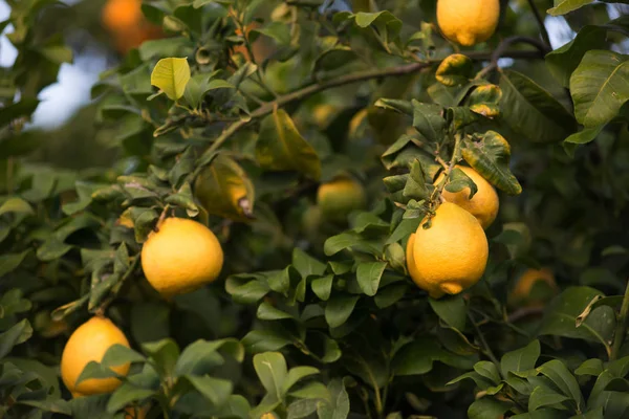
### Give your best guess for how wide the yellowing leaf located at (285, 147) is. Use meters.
0.05 meters

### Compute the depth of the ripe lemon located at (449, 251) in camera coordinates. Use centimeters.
94 centimeters, roughly.

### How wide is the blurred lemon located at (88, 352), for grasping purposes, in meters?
Best guess: 0.06 meters.

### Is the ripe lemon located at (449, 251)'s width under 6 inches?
yes

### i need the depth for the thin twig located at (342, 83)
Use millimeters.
Estimated at 1174 millimeters.

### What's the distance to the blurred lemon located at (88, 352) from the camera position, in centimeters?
About 104 centimeters.

